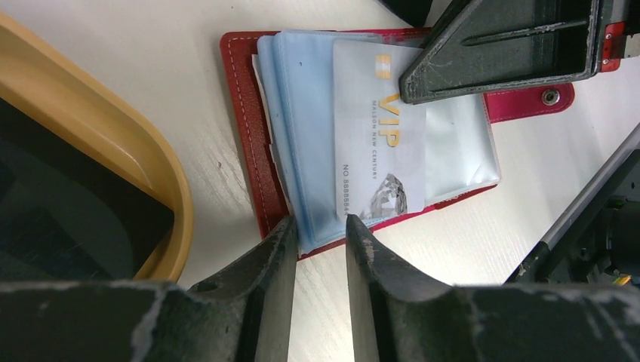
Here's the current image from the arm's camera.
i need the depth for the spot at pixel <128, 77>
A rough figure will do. The depth is 12 centimeters.
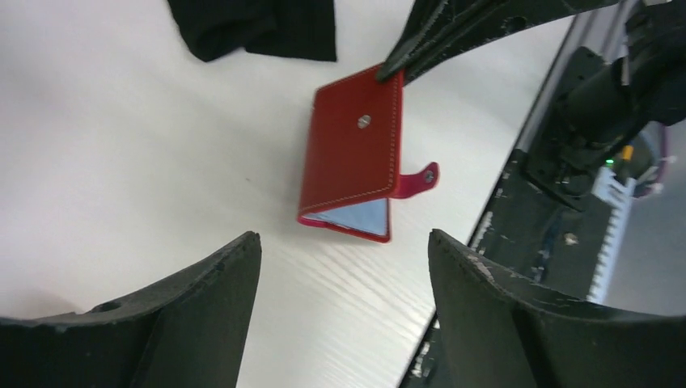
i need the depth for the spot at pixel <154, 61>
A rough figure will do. The depth is 27 centimeters.
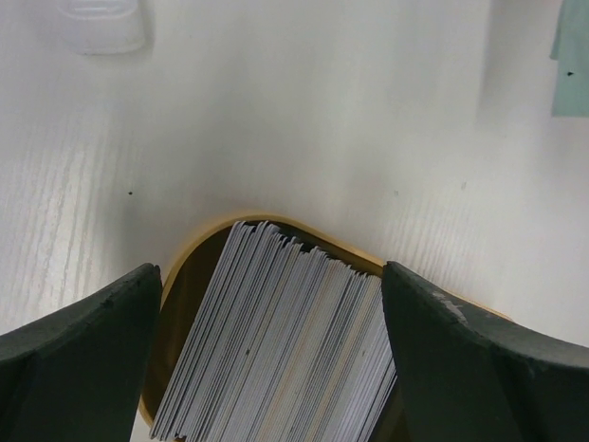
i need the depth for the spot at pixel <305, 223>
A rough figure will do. The depth is 21 centimeters.
